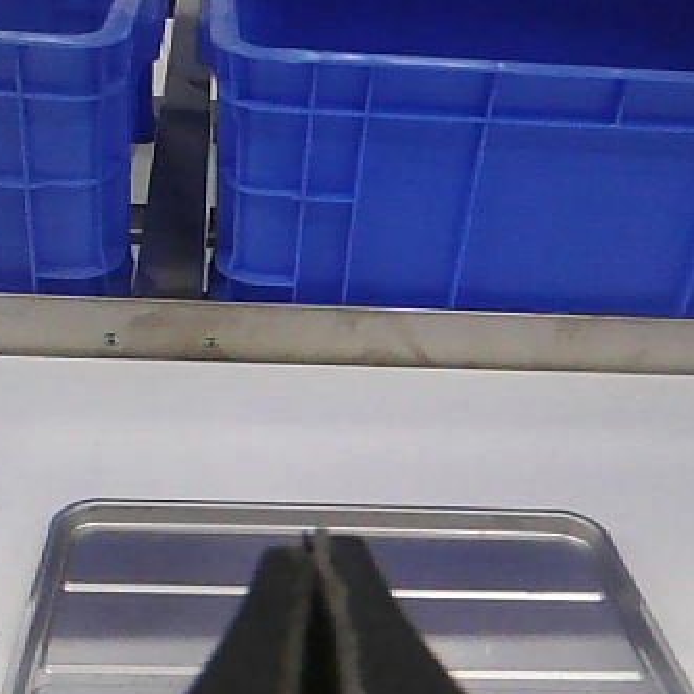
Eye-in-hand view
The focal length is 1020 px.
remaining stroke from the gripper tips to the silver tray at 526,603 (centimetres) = 25
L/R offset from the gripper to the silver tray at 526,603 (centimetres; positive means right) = +9
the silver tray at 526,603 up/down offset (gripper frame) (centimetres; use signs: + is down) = +17
